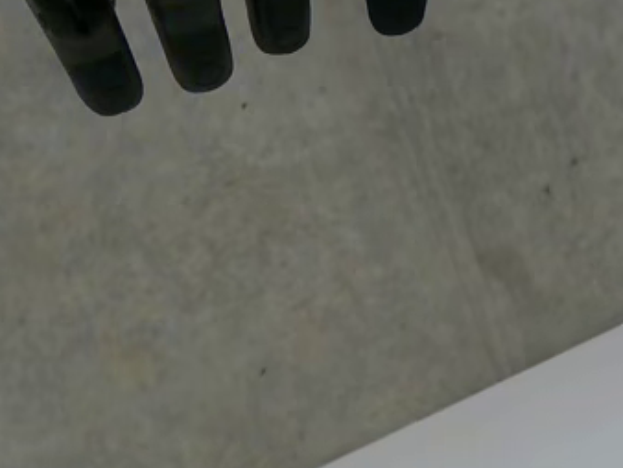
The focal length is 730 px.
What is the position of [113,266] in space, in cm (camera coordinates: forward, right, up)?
(63.2, -16.2, -2.8)

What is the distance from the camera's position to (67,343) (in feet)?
2.062

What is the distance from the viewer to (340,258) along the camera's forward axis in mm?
654

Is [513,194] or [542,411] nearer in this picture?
[542,411]

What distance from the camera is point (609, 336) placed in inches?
25.74

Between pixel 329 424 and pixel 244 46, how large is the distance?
33.8 cm

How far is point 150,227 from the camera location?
635 millimetres

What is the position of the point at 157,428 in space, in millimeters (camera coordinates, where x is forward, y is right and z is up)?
(636, -131, -168)

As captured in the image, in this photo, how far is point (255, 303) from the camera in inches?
25.39

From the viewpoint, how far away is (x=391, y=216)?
2.162 feet

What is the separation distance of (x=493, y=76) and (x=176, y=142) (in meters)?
0.290

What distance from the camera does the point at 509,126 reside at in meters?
0.671

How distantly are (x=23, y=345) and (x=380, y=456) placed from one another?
30.9cm

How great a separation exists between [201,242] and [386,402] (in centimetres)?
21.9

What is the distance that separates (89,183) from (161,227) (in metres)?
0.066

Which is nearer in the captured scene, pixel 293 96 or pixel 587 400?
pixel 587 400

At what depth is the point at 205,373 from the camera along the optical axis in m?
0.640

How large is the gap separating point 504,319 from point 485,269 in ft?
0.170

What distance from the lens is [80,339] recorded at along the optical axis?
24.79 inches

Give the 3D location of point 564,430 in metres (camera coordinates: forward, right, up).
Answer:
(0.503, 0.186, -0.144)
